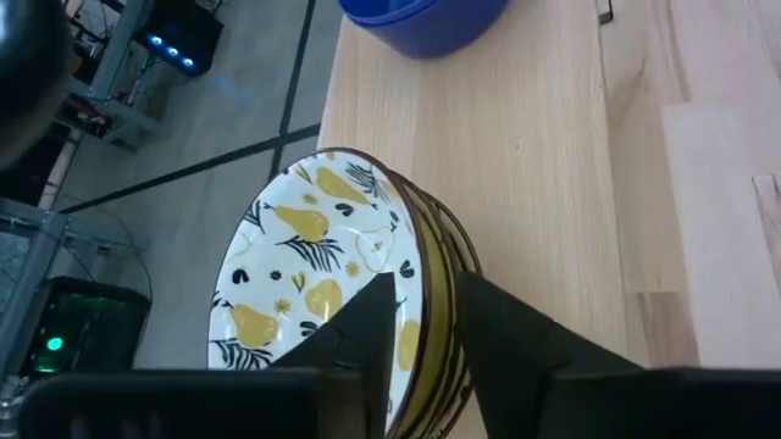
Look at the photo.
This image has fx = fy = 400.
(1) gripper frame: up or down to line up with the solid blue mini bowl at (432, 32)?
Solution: Go up.
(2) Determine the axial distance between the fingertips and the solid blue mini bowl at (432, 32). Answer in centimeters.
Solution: Close to 16.5 cm.
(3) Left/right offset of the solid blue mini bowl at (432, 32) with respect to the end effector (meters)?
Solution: About 0.013 m right.
